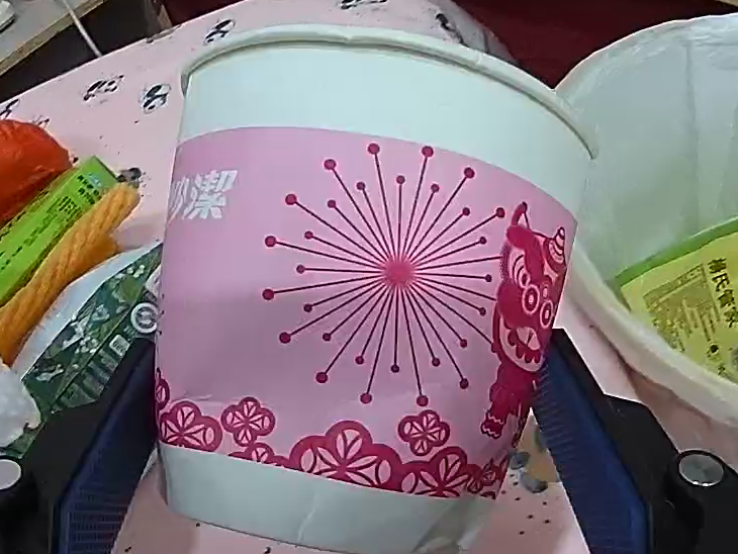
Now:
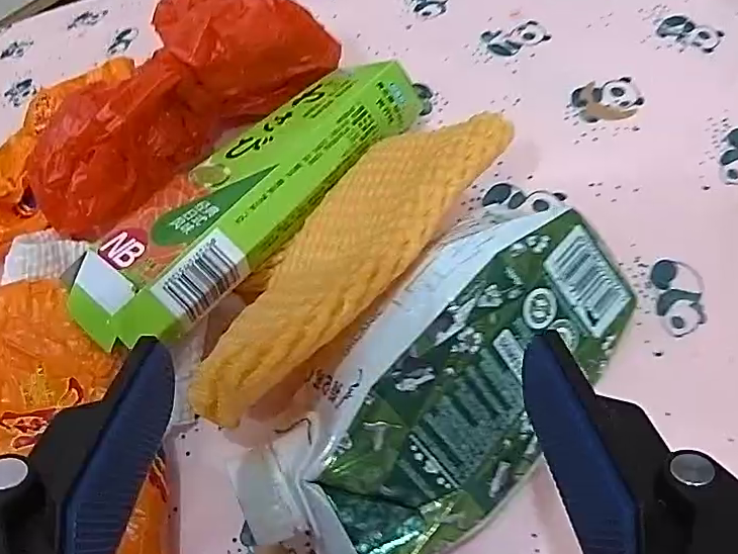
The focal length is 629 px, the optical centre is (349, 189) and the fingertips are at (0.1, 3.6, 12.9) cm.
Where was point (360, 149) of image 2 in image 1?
[66, 227]
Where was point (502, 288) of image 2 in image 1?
[110, 306]
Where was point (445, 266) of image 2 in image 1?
[73, 296]
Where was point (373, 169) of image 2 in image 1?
[65, 239]
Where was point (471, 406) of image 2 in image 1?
[94, 388]
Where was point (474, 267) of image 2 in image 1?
[88, 294]
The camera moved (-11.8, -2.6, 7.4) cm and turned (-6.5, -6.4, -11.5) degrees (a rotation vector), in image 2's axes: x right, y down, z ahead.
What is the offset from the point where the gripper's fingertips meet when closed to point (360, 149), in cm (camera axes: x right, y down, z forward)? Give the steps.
Match in image 1: (66, 227)
Lens distortion: too large to triangulate
Depth by eye ≈ 25.4 cm
Right of the camera = (x - centre x) * depth / focal length = (360 - 349) * 25.4 / 629 = 0.4 cm
Down from the camera = (y - centre y) * depth / focal length = (149 - 189) * 25.4 / 629 = -1.6 cm
Offset = (right, down, depth) - fingertips = (0.4, -1.6, 25.4) - (0.1, 3.6, 12.9) = (0.3, -5.2, 12.5) cm
Between the fingers? no
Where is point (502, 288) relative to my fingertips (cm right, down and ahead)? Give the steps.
Match in image 1: (110, 306)
Lens distortion: too large to triangulate
Depth by eye ≈ 17.5 cm
Right of the camera ≈ 4.4 cm
Down from the camera ≈ 2.8 cm
Offset = (right, down, depth) - fingertips = (4.4, 2.8, 17.5) - (0.1, 3.6, 12.9) = (4.3, -0.8, 4.6) cm
Between the fingers? no
